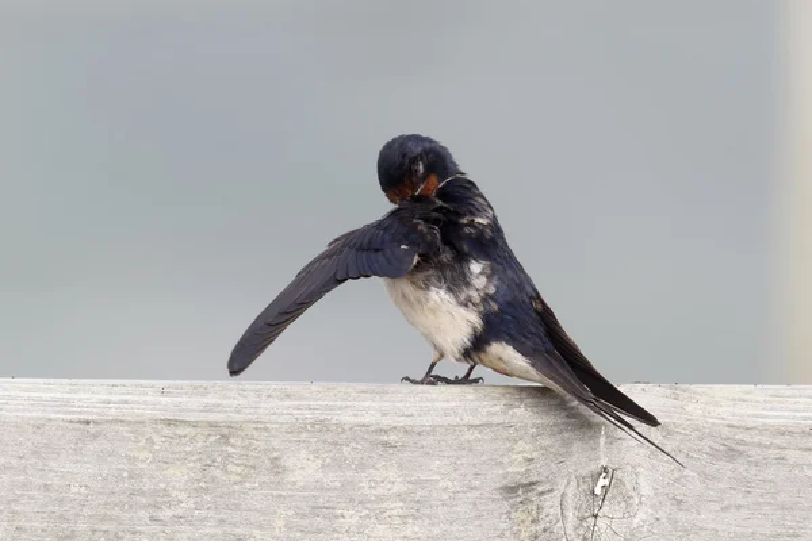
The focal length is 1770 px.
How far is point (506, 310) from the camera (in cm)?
64.4
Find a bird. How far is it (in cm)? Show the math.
Position in the image: (447, 284)
Edges: (349, 231), (678, 463)
Span in the image = sqrt((678 - 349)^2 + (463 - 231)^2) = 403 px
Real span ≈ 14.7 cm
Depth = focal length * real span / span in the image = 1770 * 14.7 / 403 = 64.6 cm
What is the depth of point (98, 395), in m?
0.532
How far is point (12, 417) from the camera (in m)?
0.530
